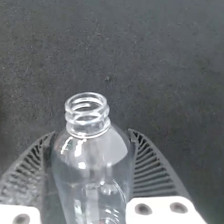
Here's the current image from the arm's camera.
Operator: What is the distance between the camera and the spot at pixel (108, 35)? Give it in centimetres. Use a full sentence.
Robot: The distance between the lens and the spot at pixel (108, 35) is 27.9 centimetres.
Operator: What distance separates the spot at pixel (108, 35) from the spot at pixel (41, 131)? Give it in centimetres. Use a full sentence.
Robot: The Euclidean distance from the spot at pixel (108, 35) to the spot at pixel (41, 131) measures 14.9 centimetres.
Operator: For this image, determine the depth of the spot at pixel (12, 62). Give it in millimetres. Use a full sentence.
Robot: The spot at pixel (12, 62) appears at a camera distance of 260 millimetres.
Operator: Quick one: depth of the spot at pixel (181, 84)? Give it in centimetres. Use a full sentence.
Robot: Relative to the camera, the spot at pixel (181, 84) sits at a depth of 25.7 centimetres.
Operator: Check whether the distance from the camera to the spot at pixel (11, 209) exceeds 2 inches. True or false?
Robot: True.
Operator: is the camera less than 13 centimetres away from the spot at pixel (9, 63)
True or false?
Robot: False.
